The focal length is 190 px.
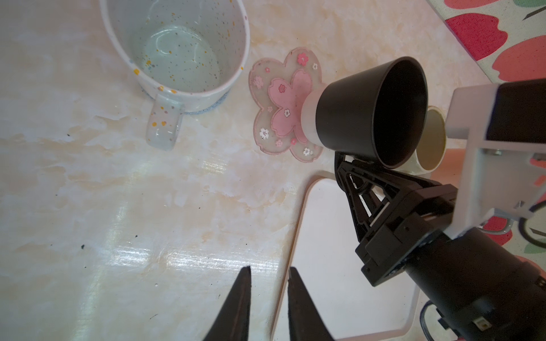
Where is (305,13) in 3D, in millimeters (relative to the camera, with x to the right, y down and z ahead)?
(53, -206, 274)

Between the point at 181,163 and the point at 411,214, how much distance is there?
22.3 cm

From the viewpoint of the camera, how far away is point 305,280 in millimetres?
311

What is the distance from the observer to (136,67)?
0.118m

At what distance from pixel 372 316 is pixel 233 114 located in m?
0.459

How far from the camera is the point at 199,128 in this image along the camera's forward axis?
22.8 centimetres

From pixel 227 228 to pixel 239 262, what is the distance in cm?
5.0

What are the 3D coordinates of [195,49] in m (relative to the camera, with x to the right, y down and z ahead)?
(-0.082, -0.122, 0.213)

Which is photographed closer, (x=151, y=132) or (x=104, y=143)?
(x=151, y=132)

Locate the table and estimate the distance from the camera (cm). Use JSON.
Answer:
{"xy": [138, 253], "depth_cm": 21.2}

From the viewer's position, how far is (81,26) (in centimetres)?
17.8

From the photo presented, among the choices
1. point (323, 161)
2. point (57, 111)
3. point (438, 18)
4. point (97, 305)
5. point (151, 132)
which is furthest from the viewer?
point (438, 18)

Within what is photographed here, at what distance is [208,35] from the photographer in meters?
0.207

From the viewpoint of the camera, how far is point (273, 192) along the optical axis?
27.7 centimetres

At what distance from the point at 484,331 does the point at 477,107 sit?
0.115m

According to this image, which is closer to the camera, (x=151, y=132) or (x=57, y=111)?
(x=151, y=132)

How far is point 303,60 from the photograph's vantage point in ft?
0.915

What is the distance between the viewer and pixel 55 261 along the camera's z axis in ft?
0.600
